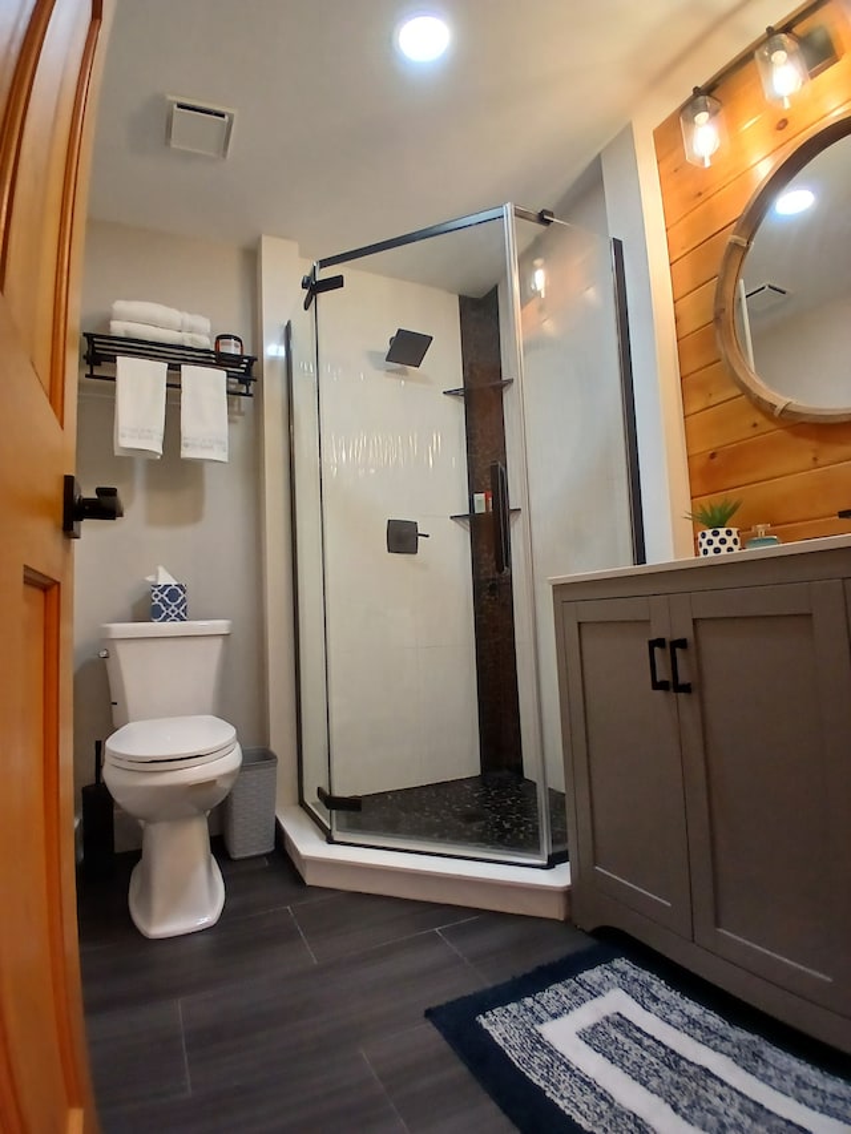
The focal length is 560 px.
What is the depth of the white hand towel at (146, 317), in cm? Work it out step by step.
Opposite edges: (111, 308), (182, 319)
Physical size ≈ 27.9 cm
Size in pixels = √((182 - 111)² + (319 - 308)²) = 72 px
Distance from the camera = focal length × physical size / size in pixels = 560 × 27.9 / 72 = 217.0 cm
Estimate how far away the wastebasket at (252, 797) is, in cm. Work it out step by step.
Opposite edges: (249, 748), (247, 859)
Physical size ≈ 39.7 cm
Size in pixels = √((249 - 247)² + (859 - 748)²) = 111 px
Distance from the camera = focal length × physical size / size in pixels = 560 × 39.7 / 111 = 200.3 cm
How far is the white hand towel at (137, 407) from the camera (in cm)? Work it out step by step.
Opposite edges: (142, 359), (138, 457)
Physical size ≈ 36.7 cm
Size in pixels = √((142 - 138)² + (457 - 359)²) = 98 px
Distance from the camera = focal length × physical size / size in pixels = 560 × 36.7 / 98 = 209.7 cm
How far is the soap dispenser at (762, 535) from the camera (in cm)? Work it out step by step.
Opposite edges: (745, 542), (780, 542)
Physical size ≈ 9.2 cm
Size in pixels = 780 - 745 = 35 px
Distance from the camera = focal length × physical size / size in pixels = 560 × 9.2 / 35 = 147.2 cm
